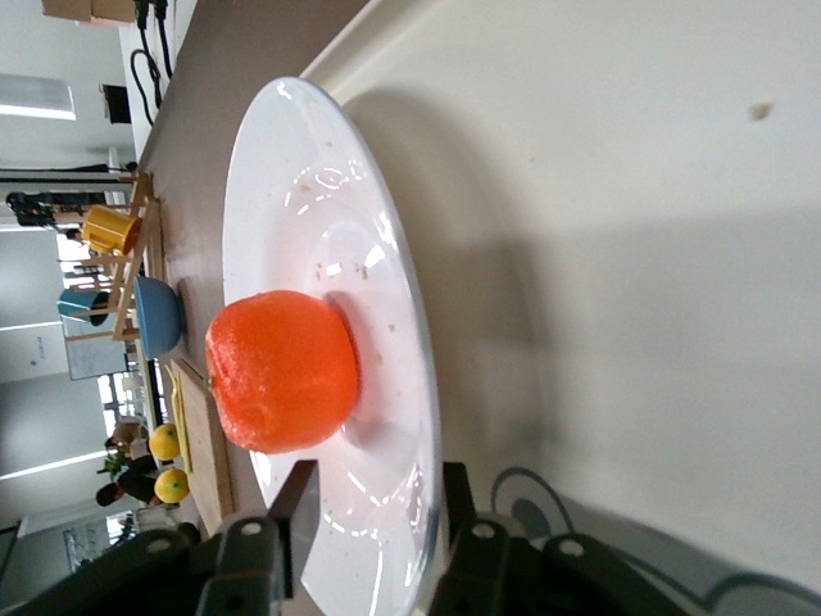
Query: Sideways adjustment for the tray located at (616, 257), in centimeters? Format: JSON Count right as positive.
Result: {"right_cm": 5}
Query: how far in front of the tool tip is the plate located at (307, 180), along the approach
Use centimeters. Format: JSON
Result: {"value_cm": 6}
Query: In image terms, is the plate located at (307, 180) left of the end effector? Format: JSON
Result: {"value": true}
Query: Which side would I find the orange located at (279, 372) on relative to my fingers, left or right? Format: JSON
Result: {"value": "left"}
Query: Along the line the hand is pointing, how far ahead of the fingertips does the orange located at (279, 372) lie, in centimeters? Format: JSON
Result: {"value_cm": 3}
